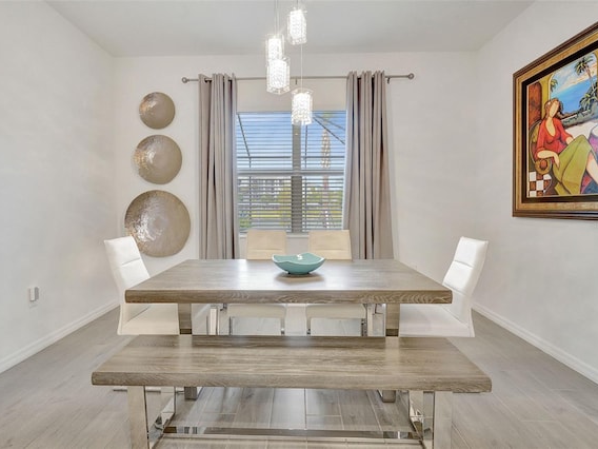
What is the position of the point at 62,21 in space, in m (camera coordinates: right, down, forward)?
(-2.05, -1.76, 2.88)

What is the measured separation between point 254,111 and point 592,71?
280 cm

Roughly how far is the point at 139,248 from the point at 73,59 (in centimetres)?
191

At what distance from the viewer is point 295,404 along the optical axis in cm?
195

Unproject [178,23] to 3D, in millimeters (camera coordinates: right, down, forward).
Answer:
(-1083, -1798, 3005)

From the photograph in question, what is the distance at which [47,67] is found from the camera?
2710 millimetres

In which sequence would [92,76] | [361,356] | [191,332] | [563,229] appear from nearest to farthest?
[361,356] → [191,332] → [563,229] → [92,76]

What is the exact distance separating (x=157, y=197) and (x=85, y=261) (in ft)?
3.15

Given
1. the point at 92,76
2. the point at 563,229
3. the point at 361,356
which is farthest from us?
the point at 92,76

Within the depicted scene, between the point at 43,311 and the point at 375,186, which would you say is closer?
the point at 43,311

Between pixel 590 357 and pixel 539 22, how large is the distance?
2.51 meters

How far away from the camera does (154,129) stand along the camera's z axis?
12.2 feet

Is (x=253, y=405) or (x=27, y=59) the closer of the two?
(x=253, y=405)

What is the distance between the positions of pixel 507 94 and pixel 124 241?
11.3 ft

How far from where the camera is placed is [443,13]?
9.60 ft

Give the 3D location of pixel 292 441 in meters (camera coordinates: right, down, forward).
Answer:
(-0.03, 1.05, 1.64)

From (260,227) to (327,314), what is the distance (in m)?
1.80

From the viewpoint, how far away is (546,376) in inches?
89.0

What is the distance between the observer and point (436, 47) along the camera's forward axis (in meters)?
3.57

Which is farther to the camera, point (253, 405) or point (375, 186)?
point (375, 186)

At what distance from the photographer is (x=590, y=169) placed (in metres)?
2.25

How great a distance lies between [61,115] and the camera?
286 cm

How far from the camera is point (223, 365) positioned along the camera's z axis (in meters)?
1.46
